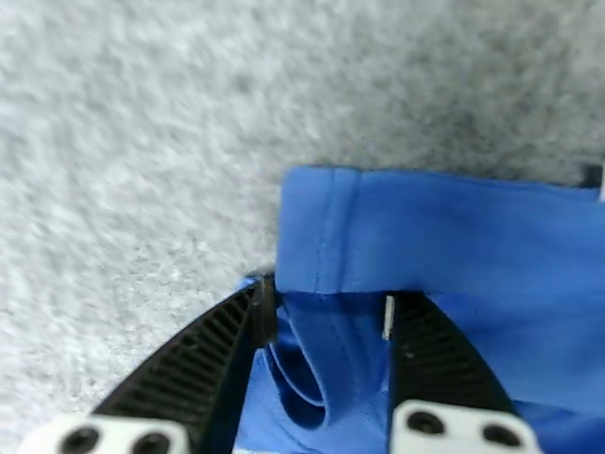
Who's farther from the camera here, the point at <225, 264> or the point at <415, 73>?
The point at <225, 264>
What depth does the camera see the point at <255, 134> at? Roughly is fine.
0.10 m
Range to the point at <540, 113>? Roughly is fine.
0.10 m
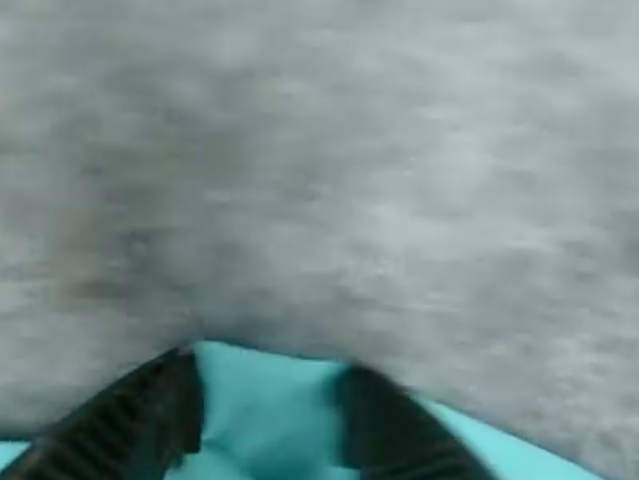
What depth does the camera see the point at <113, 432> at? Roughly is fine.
0.10 m
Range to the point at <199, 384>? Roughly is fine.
0.13 m
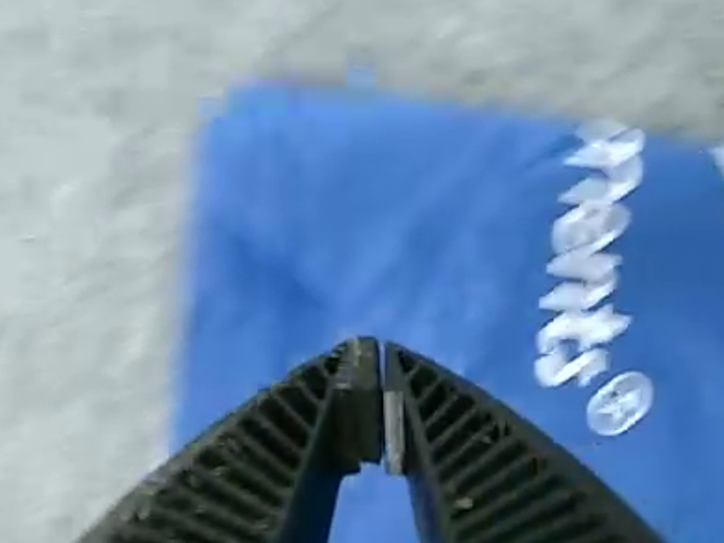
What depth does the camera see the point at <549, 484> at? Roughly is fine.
0.09 m
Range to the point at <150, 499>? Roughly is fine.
0.10 m
